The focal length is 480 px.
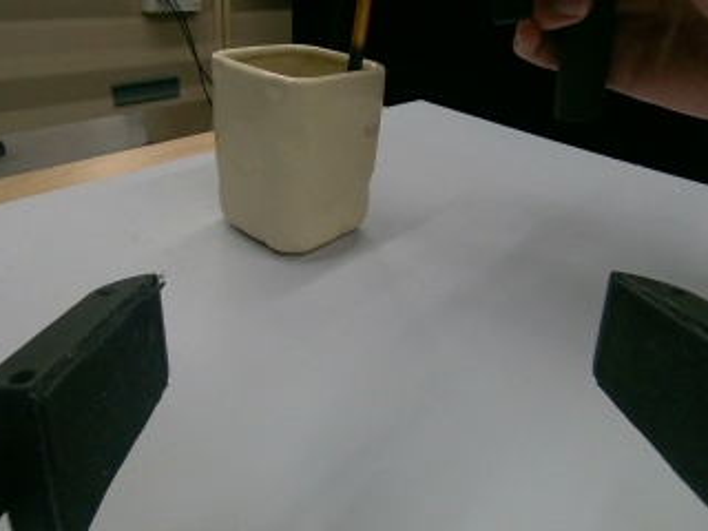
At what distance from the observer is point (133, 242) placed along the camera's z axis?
29.8cm

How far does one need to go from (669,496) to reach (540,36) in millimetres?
220

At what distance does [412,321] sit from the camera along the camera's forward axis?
25.9 cm

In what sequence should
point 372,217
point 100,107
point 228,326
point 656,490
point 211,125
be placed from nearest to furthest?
point 656,490
point 228,326
point 372,217
point 100,107
point 211,125

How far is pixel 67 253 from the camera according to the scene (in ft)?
0.920

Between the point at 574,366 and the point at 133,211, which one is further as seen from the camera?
the point at 133,211

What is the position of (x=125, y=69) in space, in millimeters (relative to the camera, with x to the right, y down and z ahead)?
(-648, -554, 1318)

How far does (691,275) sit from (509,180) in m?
0.161

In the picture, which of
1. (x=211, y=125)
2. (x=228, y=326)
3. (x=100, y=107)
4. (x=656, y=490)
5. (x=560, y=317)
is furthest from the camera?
(x=211, y=125)

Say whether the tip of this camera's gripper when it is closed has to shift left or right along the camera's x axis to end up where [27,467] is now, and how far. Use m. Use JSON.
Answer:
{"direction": "left", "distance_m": 0.044}

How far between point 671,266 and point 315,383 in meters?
0.265

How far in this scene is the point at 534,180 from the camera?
0.441m

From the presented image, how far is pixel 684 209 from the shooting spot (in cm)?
41.8

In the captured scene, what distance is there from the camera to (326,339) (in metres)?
0.241

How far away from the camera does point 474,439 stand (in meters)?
0.200

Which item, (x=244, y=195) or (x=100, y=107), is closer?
(x=244, y=195)

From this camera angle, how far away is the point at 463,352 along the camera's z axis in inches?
9.58

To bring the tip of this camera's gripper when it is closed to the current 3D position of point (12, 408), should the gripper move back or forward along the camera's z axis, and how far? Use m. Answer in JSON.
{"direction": "back", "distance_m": 0.058}

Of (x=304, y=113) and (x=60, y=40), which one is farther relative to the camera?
(x=60, y=40)

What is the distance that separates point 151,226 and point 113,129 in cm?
210.5

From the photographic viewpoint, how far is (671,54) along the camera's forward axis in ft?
0.830

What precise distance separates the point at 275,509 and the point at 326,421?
4.2cm

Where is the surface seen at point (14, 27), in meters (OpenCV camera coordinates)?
(-0.812, -0.569, 1.097)

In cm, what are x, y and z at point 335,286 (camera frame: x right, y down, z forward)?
(-1.1, 1.2, 27.9)

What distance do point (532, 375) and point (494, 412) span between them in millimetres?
34

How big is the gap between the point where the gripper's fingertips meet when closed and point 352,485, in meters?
0.097

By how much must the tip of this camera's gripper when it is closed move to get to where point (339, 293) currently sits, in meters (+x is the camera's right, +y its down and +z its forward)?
(-0.012, 0.008, 0.160)
